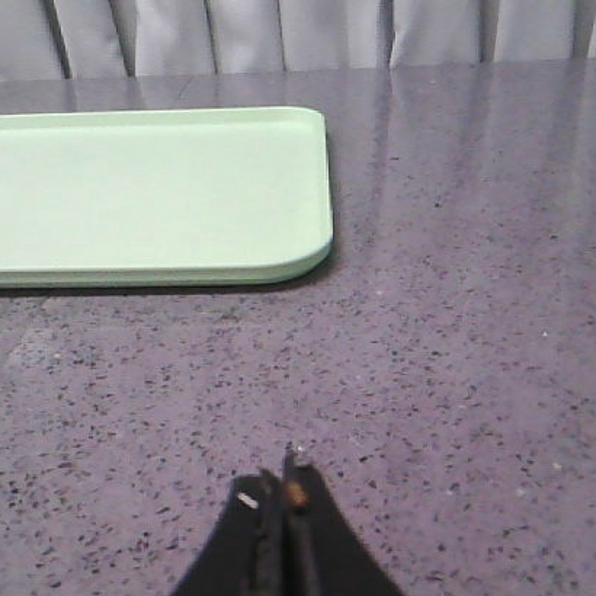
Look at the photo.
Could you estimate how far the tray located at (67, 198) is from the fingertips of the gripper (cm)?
about 34 centimeters
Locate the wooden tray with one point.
I don't see a wooden tray.
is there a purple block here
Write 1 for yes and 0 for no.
0
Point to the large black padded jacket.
I can't spot any large black padded jacket.
